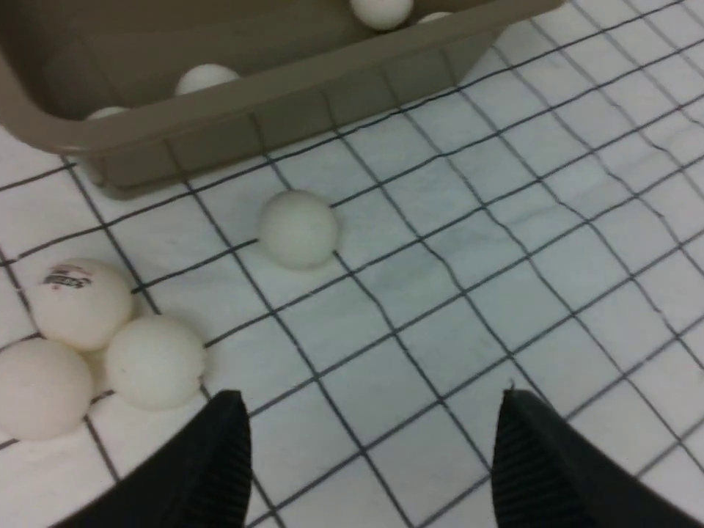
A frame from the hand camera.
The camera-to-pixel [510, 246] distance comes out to 37 cm.
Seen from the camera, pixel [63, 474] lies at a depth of 27 cm.
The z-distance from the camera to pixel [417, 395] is 31 cm.
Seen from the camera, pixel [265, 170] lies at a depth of 36 cm.
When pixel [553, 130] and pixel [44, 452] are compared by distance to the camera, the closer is pixel [44, 452].
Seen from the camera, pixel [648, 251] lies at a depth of 39 cm.
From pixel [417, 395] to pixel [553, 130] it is 21 cm.
